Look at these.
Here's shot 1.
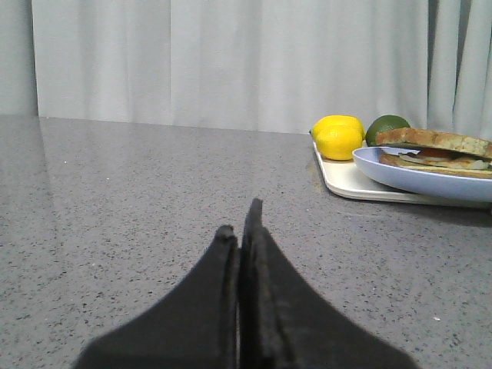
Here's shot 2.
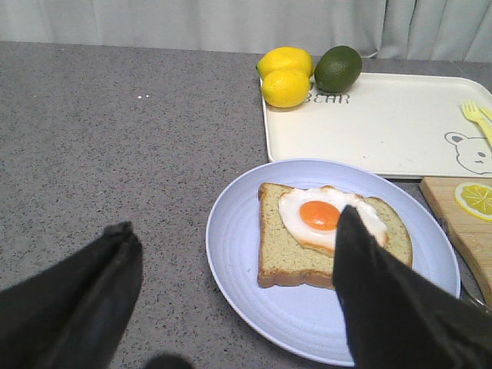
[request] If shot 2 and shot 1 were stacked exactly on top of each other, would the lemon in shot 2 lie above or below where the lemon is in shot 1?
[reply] above
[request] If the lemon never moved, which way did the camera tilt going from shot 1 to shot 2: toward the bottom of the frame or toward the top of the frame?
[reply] toward the bottom of the frame
